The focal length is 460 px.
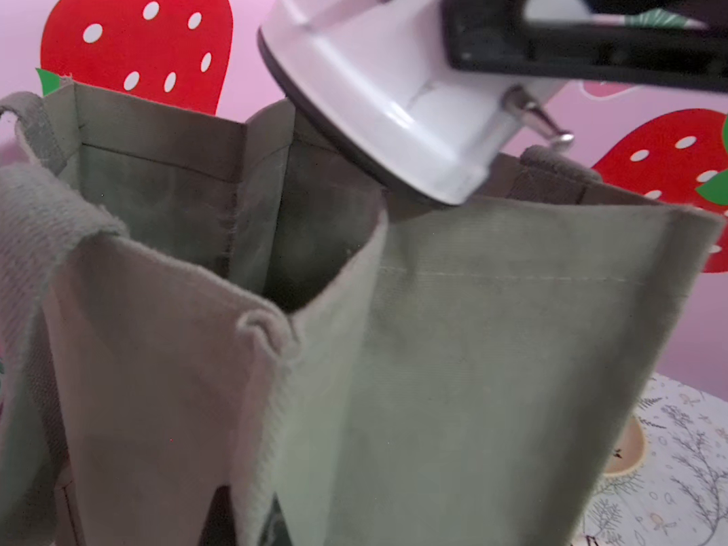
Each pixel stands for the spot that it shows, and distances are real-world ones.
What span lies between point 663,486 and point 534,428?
14.02 inches

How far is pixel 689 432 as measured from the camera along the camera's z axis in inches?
20.22

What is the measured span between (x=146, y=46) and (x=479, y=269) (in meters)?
0.28

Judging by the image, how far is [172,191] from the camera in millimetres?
204

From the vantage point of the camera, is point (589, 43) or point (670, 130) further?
point (670, 130)

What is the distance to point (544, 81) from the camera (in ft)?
0.38

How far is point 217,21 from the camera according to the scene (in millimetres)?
343

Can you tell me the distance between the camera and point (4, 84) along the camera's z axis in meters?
0.21

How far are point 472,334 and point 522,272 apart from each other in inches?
0.90

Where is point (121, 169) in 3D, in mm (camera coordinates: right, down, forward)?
(-114, -46, 194)

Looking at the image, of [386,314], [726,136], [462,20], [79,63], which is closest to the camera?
[462,20]

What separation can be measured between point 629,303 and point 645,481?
14.41 inches

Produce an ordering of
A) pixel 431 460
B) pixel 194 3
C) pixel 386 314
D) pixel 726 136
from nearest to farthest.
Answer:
pixel 386 314 → pixel 431 460 → pixel 194 3 → pixel 726 136

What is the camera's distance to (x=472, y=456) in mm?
174

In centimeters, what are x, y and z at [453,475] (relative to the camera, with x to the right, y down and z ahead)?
(2.8, 6.6, 17.7)

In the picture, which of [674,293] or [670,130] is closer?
[674,293]

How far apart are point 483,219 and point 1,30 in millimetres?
255

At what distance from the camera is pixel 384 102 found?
11.2cm

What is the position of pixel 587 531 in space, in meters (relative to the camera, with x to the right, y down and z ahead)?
(0.158, 0.179, 0.405)

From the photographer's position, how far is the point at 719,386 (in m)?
0.62

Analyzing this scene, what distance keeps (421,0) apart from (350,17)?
16 mm

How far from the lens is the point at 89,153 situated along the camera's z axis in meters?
0.19

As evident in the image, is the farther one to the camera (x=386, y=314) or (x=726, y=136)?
(x=726, y=136)
